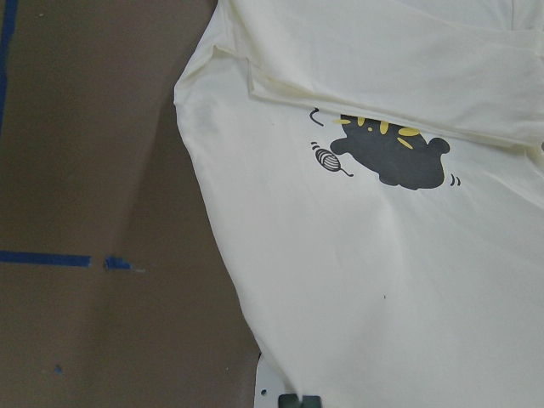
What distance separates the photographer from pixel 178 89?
0.361 metres

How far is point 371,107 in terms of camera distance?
396mm

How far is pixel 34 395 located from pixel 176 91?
304 mm

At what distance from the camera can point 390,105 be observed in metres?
0.403

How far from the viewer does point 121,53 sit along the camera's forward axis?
0.385 metres

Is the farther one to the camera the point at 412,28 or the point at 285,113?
the point at 412,28

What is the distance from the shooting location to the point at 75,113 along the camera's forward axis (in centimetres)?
37.3

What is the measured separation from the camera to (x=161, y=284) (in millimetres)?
386

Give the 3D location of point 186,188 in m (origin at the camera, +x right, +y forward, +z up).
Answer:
(-0.085, 0.394, 0.018)

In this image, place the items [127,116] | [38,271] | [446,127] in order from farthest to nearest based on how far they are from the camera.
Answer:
[446,127] > [127,116] > [38,271]

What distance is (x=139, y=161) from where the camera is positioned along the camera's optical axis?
38.7 cm

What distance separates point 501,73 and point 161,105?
1.210 feet

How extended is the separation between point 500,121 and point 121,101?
0.396 metres

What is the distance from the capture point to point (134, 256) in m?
0.380

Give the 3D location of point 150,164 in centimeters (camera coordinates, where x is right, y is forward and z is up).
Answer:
(-11.9, 38.9, 4.1)

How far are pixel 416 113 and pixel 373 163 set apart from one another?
8.1cm

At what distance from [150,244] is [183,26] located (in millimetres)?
219

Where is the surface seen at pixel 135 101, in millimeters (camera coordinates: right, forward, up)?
(-134, 388, 103)

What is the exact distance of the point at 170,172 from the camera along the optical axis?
1.285ft

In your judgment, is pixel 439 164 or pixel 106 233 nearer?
pixel 106 233

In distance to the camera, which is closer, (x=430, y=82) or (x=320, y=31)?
(x=320, y=31)

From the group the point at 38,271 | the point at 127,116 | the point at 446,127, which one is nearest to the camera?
the point at 38,271

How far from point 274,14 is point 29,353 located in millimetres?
386
